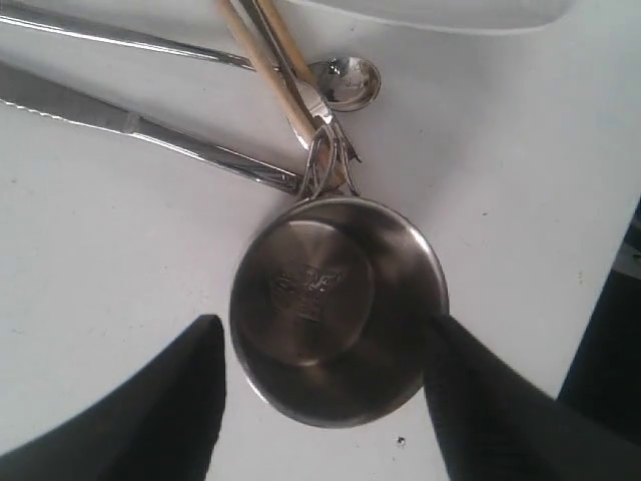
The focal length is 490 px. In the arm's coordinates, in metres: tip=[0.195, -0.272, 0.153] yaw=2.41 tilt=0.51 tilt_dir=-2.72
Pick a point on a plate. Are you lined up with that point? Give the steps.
Plate: at (444, 15)
Going straight down, the gripper lands at: (264, 308)
Error right in the image ≈ 0.095 m
Error up in the image ≈ 0.158 m
Image right, in the arm's axes = (cos(yaw), sin(yaw)) = (cos(2.41), sin(2.41)) = (-0.744, 0.668)
Image up, in the arm's axes = (-sin(yaw), cos(yaw)) = (-0.668, -0.744)
Move = error right × image right + error up × image up = 0.095 × (-0.744, 0.668) + 0.158 × (-0.668, -0.744) = (-0.176, -0.054) m
Target = tip + move = (0.195, -0.272) + (-0.176, -0.054) = (0.019, -0.326) m
Length of the move = √((-0.176)² + (-0.054)²) = 0.184 m
Lined up (within 0.02 m)? 0.184 ≥ 0.02, so no
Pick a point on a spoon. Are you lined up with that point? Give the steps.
Spoon: at (348, 79)
Going straight down, the gripper lands at: (264, 308)
Error right in the image ≈ 0.039 m
Error up in the image ≈ 0.115 m
Image right, in the arm's axes = (cos(yaw), sin(yaw)) = (cos(2.41), sin(2.41)) = (-0.744, 0.668)
Image up, in the arm's axes = (-sin(yaw), cos(yaw)) = (-0.668, -0.744)
Move = error right × image right + error up × image up = 0.039 × (-0.744, 0.668) + 0.115 × (-0.668, -0.744) = (-0.106, -0.060) m
Target = tip + move = (0.195, -0.272) + (-0.106, -0.060) = (0.089, -0.332) m
Length of the move = √((-0.106)² + (-0.060)²) = 0.122 m
Lined up (within 0.02 m)? 0.122 ≥ 0.02, so no
